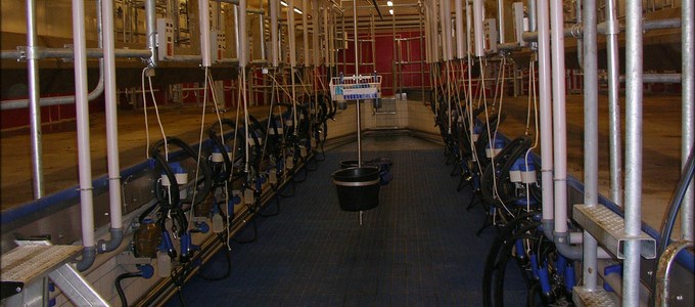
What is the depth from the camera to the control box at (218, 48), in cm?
427.3
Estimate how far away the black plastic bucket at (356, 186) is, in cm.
469.1
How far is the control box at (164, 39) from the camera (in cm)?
334.4
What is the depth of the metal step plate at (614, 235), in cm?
161.9
